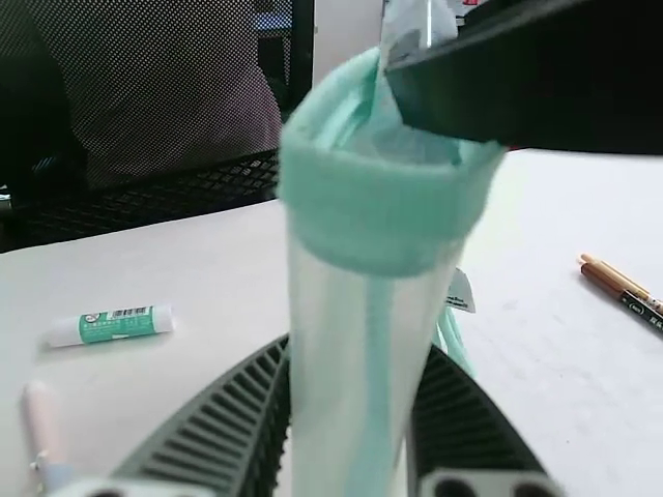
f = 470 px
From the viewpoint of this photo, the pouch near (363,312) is 3.7 in away.
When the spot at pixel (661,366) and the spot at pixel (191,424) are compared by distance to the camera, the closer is the spot at pixel (191,424).
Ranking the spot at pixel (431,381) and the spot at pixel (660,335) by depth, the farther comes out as the spot at pixel (660,335).
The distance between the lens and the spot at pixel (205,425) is 3.6 in.
